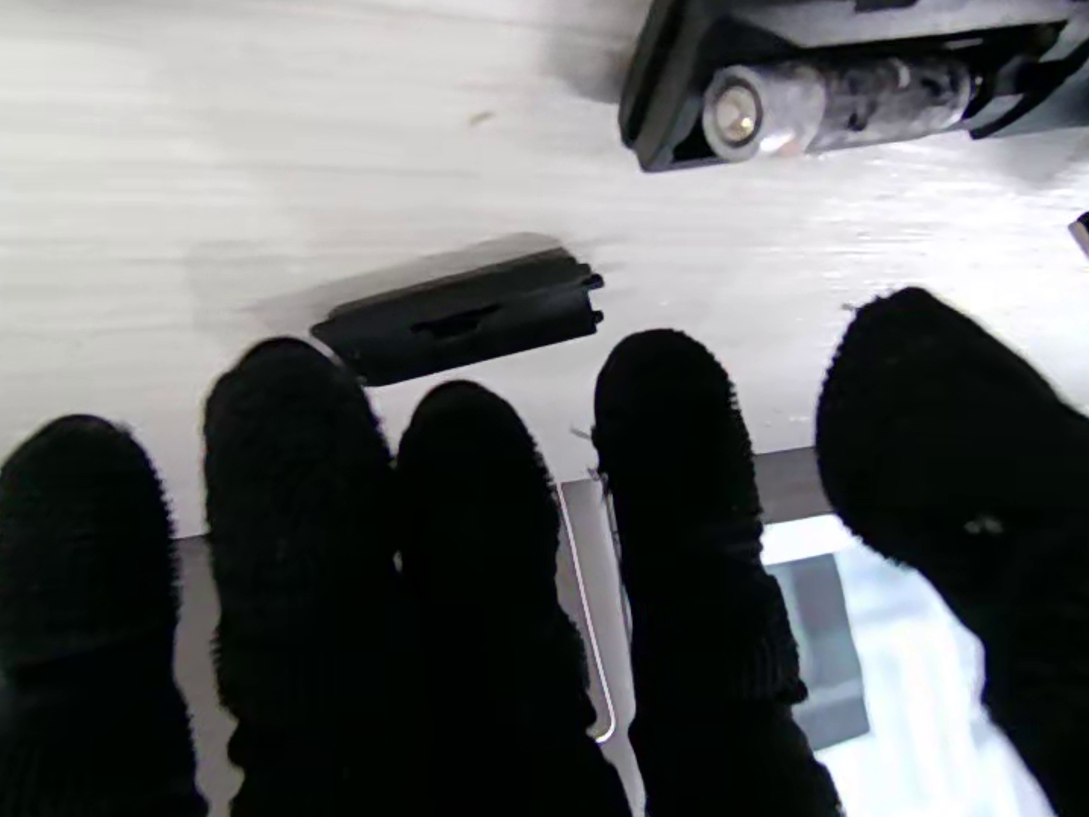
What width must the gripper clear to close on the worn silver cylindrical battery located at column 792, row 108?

10 mm.

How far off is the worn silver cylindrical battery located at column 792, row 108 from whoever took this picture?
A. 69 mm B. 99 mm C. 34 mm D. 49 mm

B.

